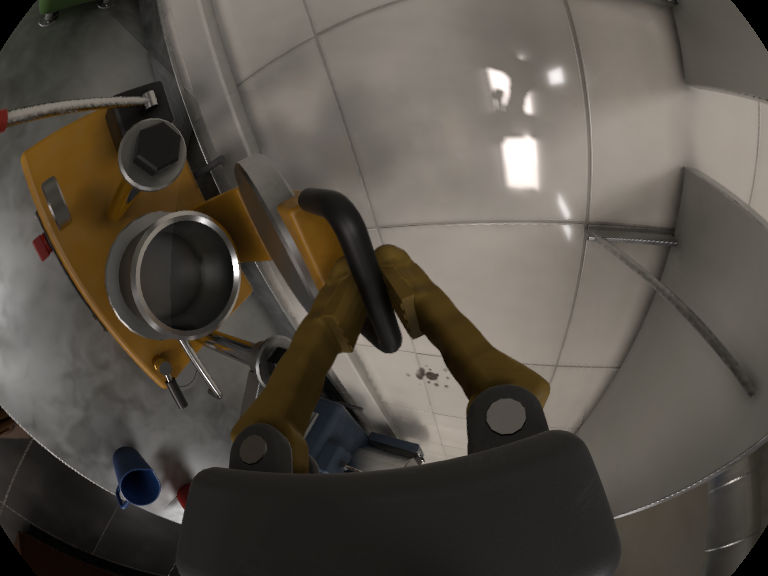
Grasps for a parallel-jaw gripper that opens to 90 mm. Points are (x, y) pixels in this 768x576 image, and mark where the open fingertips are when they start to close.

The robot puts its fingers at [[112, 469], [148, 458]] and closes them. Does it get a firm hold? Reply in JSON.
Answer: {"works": true}

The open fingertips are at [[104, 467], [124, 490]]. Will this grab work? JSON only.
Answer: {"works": false, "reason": "blocked"}

